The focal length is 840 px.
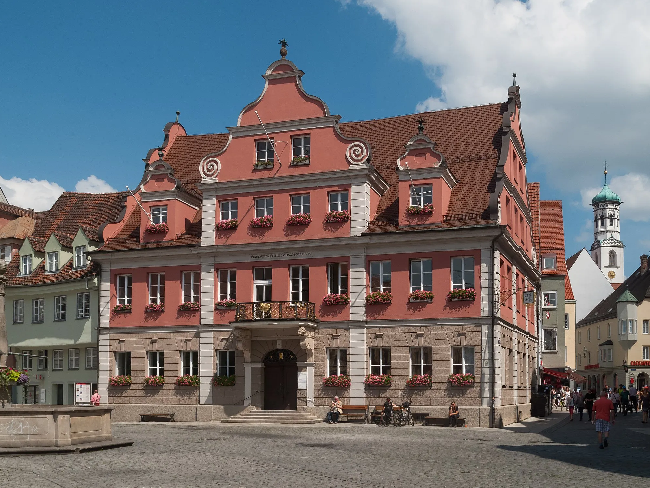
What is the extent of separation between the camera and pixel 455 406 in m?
34.4

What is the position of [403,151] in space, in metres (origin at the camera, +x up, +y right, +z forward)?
(4.66, 3.96, 42.04)

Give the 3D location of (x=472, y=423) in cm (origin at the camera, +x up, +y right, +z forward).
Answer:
(-749, 615, 3488)

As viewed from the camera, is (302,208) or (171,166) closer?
(302,208)

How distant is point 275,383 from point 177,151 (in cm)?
1636

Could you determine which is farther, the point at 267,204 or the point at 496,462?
the point at 267,204

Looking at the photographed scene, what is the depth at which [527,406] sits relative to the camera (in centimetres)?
4357

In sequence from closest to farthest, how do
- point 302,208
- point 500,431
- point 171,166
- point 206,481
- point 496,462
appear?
point 206,481, point 496,462, point 500,431, point 302,208, point 171,166

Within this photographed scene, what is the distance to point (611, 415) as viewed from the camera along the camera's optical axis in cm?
2460

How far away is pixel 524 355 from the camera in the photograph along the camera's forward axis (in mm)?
44856

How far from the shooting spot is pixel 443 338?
36162 mm

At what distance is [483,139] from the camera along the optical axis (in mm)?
41259

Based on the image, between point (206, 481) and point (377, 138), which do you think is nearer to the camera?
point (206, 481)

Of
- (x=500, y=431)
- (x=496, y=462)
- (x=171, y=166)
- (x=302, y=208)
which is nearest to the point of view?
(x=496, y=462)

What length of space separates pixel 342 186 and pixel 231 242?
20.0 ft

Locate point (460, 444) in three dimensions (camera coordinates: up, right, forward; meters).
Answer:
(-6.16, 4.16, 25.71)

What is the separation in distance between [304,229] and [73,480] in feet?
78.2

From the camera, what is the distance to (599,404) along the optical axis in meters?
24.3

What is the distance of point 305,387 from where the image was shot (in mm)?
37937

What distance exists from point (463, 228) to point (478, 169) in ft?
16.4

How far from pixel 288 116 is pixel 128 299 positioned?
40.5ft

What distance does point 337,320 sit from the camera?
37969 mm

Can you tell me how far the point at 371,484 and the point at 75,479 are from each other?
5.69m
